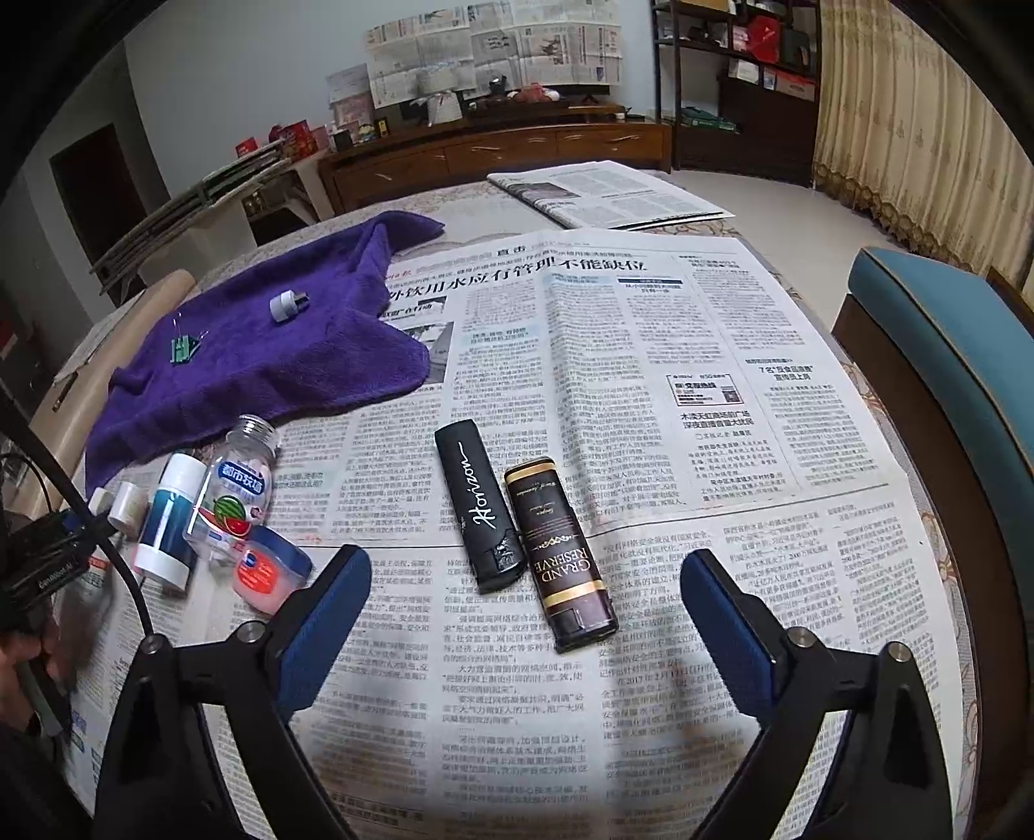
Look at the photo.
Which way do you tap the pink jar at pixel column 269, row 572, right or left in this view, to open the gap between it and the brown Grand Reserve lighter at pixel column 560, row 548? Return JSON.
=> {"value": "left"}
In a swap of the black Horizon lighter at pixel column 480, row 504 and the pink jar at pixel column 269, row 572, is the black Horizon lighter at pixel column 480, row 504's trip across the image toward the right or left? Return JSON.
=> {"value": "left"}
